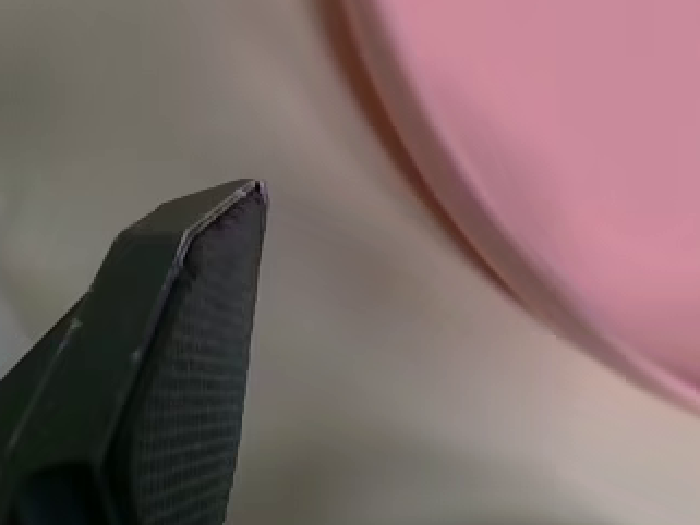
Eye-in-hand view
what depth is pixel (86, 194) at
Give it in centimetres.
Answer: about 13.3 cm
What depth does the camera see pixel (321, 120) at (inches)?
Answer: about 6.4 in
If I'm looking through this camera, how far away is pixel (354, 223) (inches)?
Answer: about 6.2 in
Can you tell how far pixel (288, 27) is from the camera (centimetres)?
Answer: about 16.5 cm
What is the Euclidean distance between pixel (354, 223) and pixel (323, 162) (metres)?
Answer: about 0.013 m
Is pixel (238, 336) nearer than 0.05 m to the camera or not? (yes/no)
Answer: no
